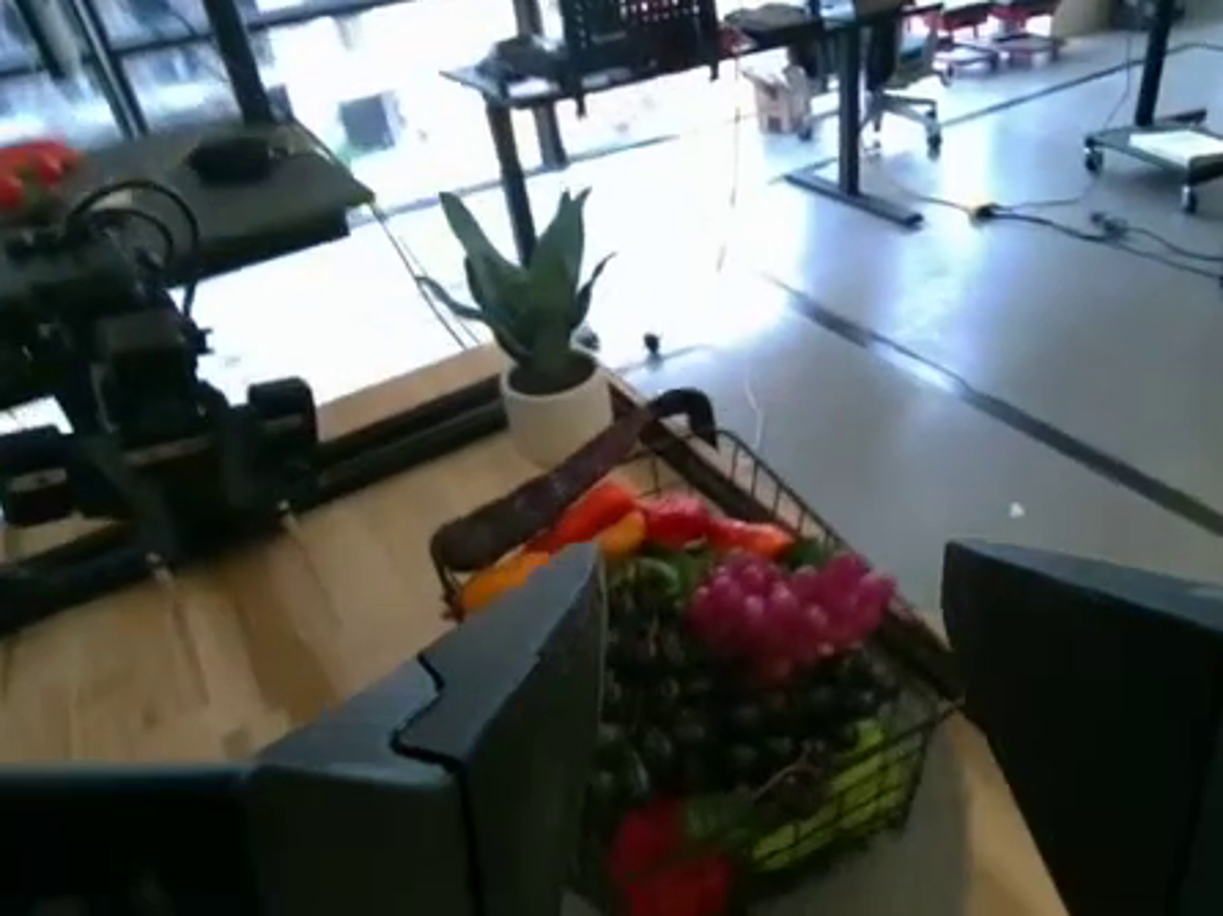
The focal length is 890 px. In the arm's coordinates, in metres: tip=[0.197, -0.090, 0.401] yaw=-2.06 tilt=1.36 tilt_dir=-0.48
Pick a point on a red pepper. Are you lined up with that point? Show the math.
Red pepper: pixel (675, 516)
Where the gripper would land if it went straight down: below the picture
Gap right in the picture ≈ -0.045 m
Gap up in the picture ≈ 0.353 m
Picture right, in the arm's axes = (cos(yaw), sin(yaw)) = (cos(-2.06), sin(-2.06)) = (-0.470, -0.883)
Picture up, in the arm's axes = (-sin(yaw), cos(yaw)) = (0.883, -0.470)
Move = gap right × picture right + gap up × picture up = -0.045 × (-0.470, -0.883) + 0.353 × (0.883, -0.470) = (0.333, -0.126) m
Goal = tip + move = (0.197, -0.090) + (0.333, -0.126) = (0.530, -0.216) m
Distance to move = √(0.333² + (-0.126)²) = 0.356 m
Lined up (within 0.02 m)? 0.356 ≥ 0.02, so no
